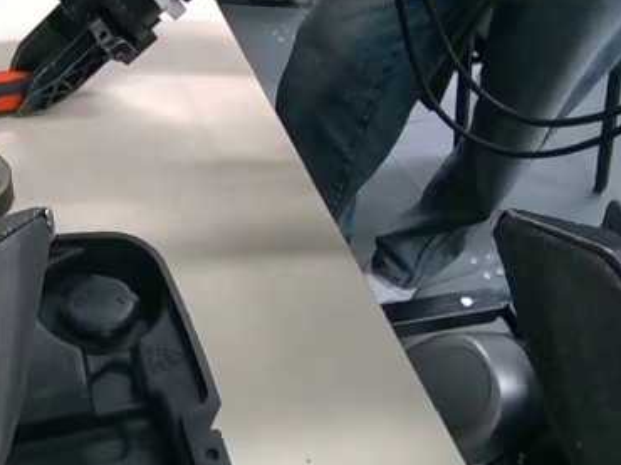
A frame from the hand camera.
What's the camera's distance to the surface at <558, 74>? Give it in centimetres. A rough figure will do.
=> 84 centimetres.
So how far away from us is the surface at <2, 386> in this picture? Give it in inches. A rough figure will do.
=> 3 inches.
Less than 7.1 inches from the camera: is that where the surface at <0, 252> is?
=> Yes.
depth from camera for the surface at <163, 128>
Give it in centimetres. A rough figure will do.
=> 42 centimetres.
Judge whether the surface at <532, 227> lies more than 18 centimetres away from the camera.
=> No.
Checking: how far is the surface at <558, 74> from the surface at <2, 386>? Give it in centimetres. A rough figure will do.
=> 86 centimetres.
